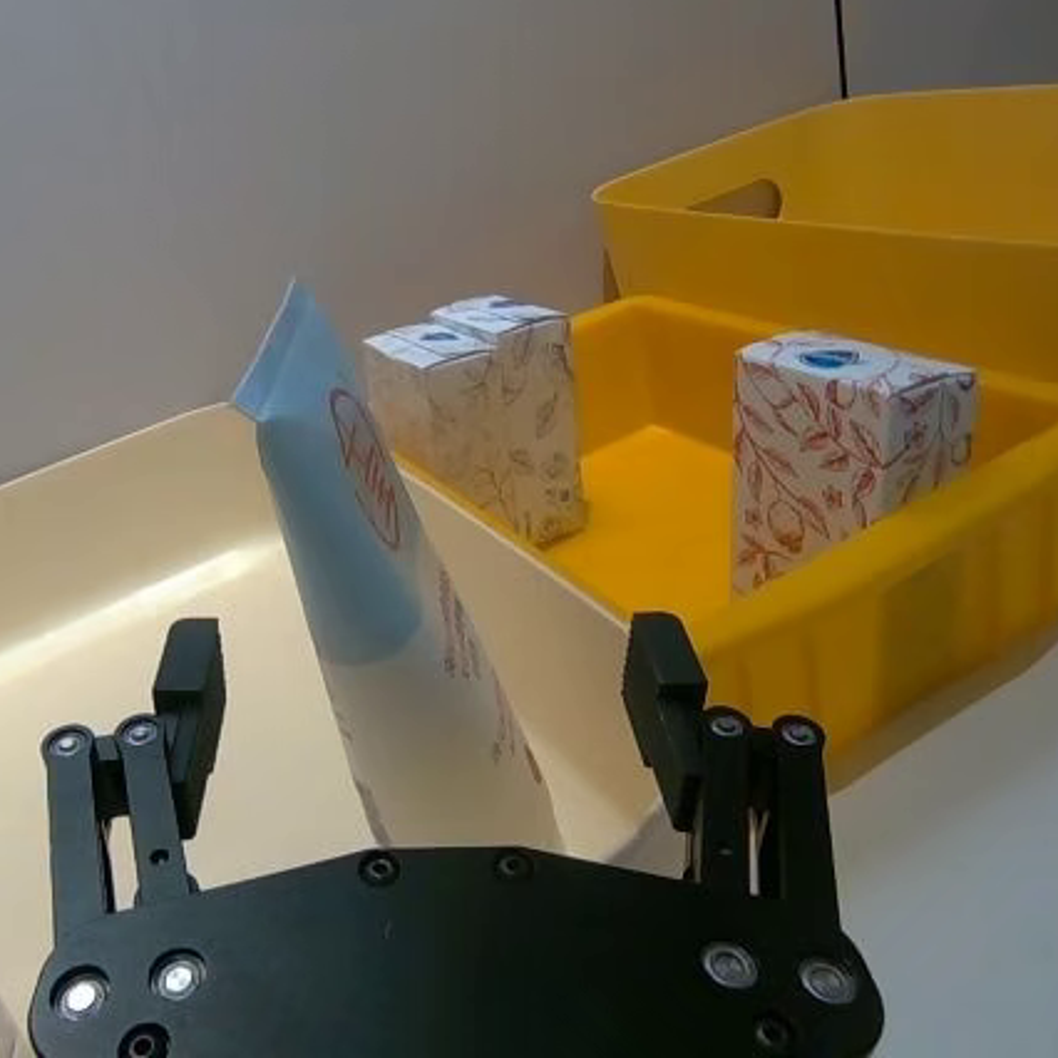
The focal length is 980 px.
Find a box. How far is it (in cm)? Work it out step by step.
Location: (850, 425)
Edge pixels: (736, 463), (967, 463)
Size in the image = 967 − 736 = 231 px
Actual size ≈ 6.5 cm
Distance = focal length × actual size ÷ size in the image = 980 × 6.5 ÷ 231 = 27.6 cm
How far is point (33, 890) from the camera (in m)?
0.327
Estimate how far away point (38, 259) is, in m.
0.430
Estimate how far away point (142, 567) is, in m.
0.475
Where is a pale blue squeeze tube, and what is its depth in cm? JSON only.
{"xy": [435, 746], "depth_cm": 21.3}
